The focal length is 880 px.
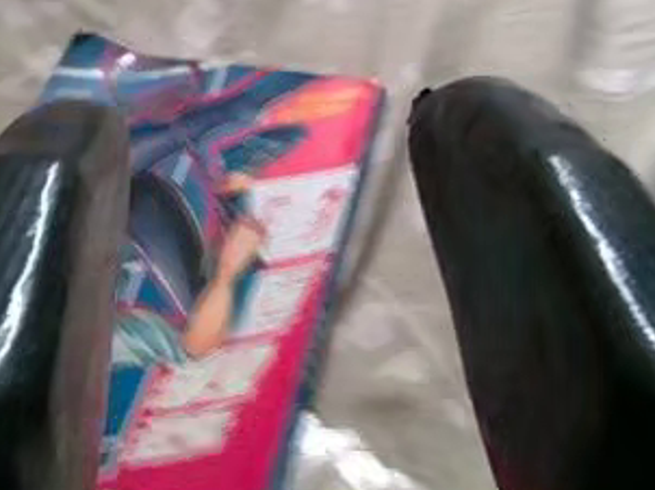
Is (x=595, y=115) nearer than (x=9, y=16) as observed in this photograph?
Yes

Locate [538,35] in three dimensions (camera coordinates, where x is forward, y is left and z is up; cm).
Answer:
(41.4, -9.9, 9.9)

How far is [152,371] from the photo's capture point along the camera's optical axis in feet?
0.99

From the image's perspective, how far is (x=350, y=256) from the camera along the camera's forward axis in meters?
0.34

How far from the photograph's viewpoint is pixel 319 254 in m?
0.33

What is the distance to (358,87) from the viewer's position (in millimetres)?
377

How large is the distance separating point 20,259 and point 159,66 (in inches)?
13.67

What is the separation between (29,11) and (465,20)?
0.22 m

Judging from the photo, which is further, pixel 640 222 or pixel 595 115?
pixel 595 115

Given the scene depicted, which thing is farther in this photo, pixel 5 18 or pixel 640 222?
pixel 5 18

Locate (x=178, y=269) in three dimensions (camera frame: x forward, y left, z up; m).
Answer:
(0.325, 0.057, -0.009)

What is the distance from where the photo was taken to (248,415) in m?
0.29

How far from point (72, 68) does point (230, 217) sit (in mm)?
115

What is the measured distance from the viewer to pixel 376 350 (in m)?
0.32

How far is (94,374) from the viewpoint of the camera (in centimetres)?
7.4

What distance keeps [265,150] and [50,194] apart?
29.6 centimetres

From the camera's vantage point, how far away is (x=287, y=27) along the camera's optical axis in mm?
423

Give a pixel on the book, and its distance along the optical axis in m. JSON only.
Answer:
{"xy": [213, 285], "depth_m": 0.321}
